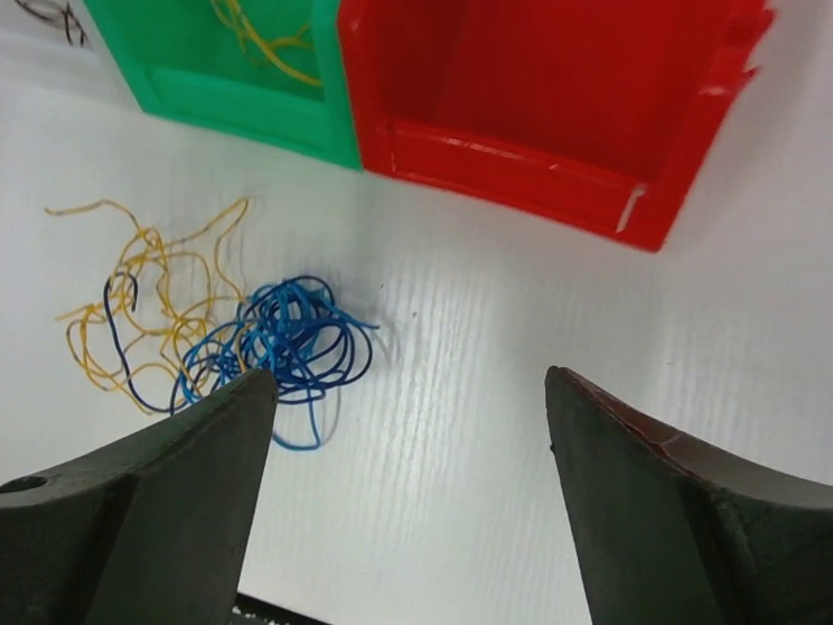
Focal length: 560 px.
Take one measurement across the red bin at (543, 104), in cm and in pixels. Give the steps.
Real size: about 12.2 cm
Edges: (355, 125), (719, 125)
Size in the image = 719 - 355 = 364 px
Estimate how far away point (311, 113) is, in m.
0.23
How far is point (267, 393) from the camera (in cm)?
14.2
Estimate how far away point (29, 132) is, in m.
0.34
